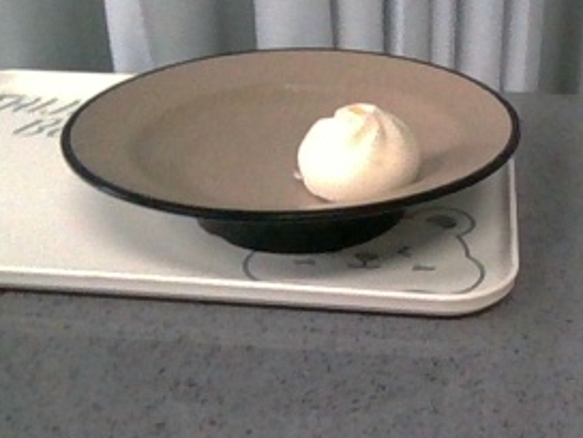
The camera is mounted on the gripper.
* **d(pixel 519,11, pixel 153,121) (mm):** 289
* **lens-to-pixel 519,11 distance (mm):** 619
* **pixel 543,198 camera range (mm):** 482
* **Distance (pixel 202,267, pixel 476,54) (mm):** 326
